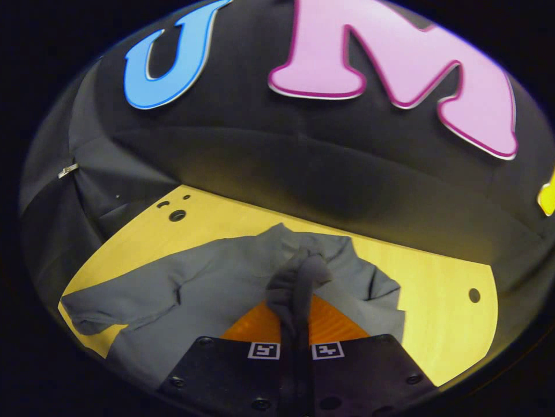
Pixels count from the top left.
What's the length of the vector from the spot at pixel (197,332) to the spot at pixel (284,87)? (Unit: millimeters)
The spot at pixel (284,87) lies at a distance from the spot at pixel (197,332) of about 408 millimeters.
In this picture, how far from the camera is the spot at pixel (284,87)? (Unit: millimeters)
As far as I can tell, the spot at pixel (284,87) is 185 millimeters from the camera.
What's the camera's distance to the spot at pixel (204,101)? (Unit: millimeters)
In this image, the depth of the spot at pixel (204,101) is roughly 241 millimeters.
